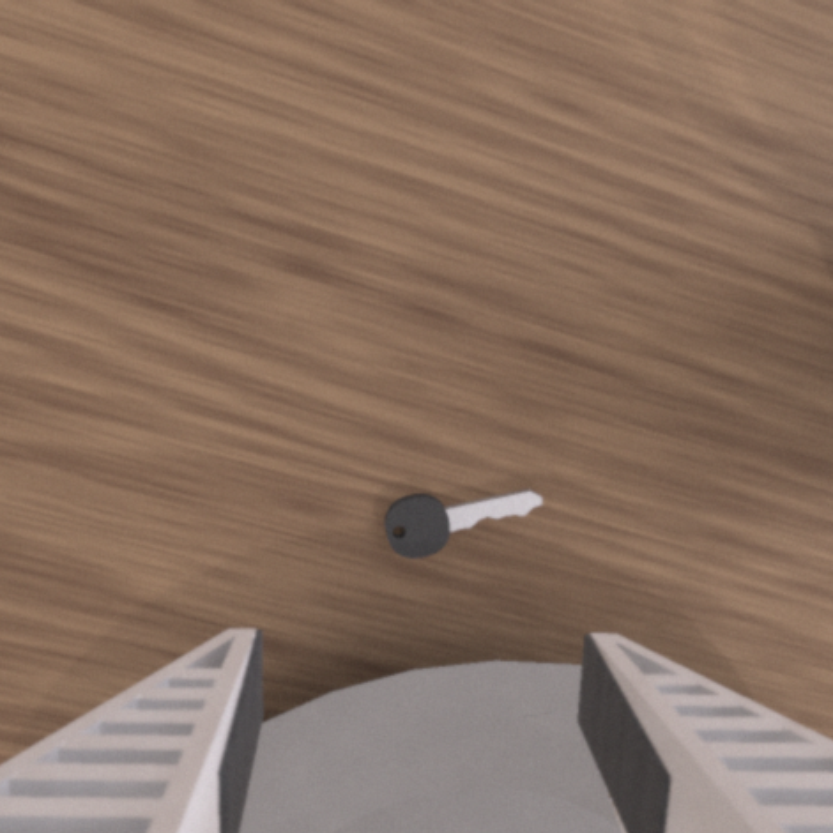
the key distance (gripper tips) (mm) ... 116
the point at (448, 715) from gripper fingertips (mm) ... 125
